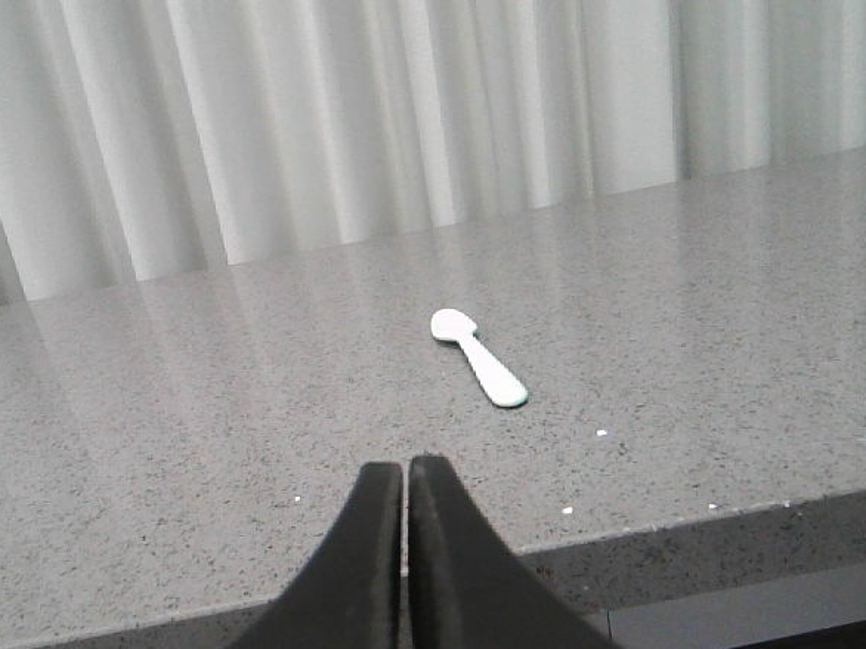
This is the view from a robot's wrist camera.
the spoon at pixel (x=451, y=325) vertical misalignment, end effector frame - Down: 13cm
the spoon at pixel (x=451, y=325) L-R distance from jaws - Right: 5cm
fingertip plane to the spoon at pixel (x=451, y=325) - 41cm
